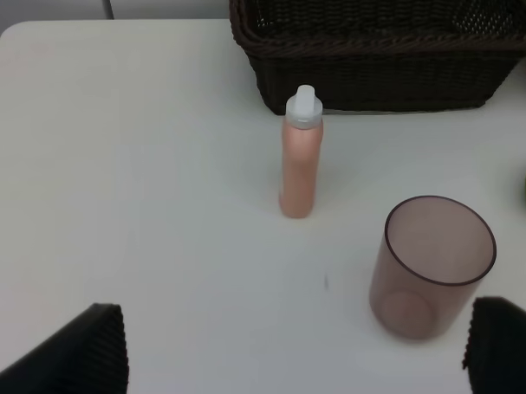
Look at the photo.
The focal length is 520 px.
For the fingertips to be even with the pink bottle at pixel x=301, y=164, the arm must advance 291 millimeters.
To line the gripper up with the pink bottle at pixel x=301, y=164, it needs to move 14 millimeters right.
